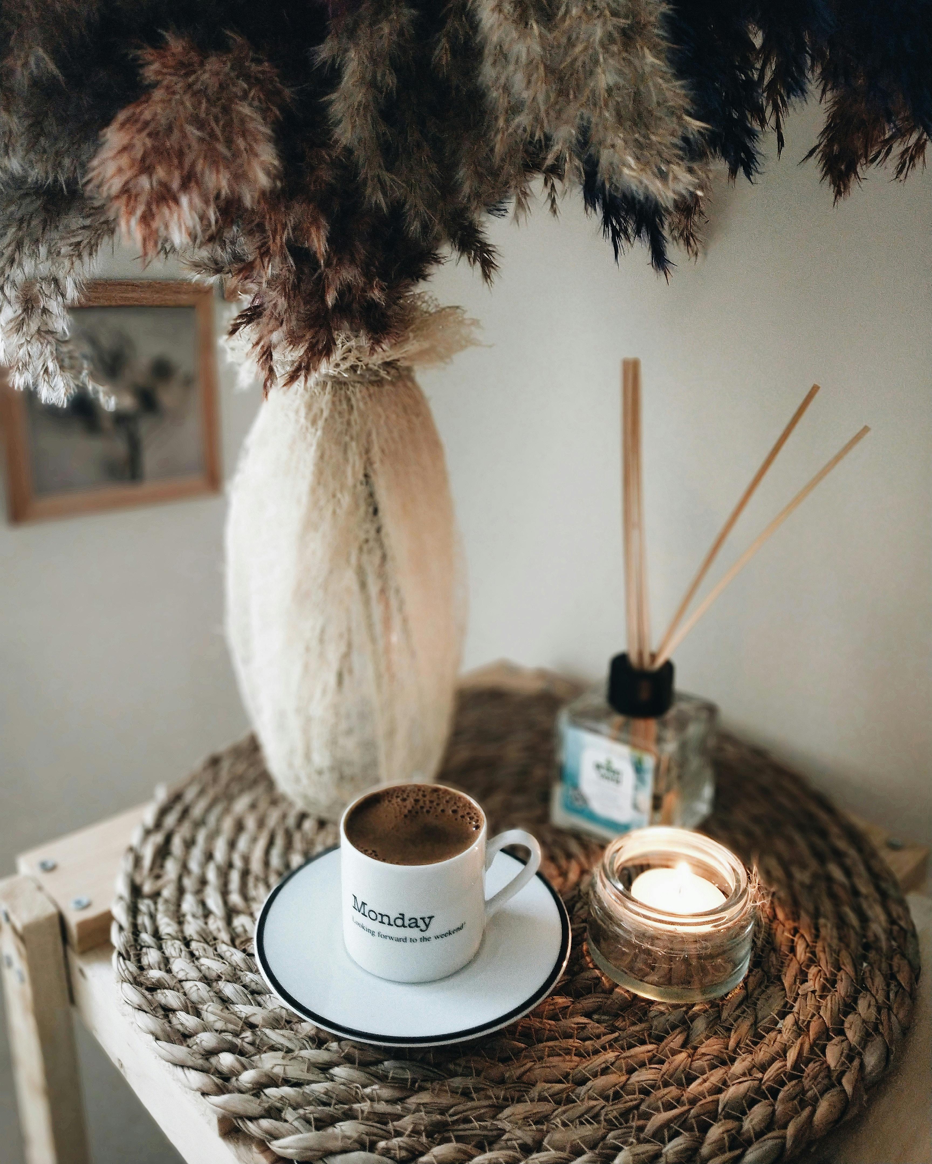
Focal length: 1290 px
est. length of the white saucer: 114 mm
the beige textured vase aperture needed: 104 mm
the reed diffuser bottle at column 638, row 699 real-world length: 227 mm
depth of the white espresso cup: 465 mm
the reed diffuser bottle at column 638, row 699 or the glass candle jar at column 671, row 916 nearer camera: the glass candle jar
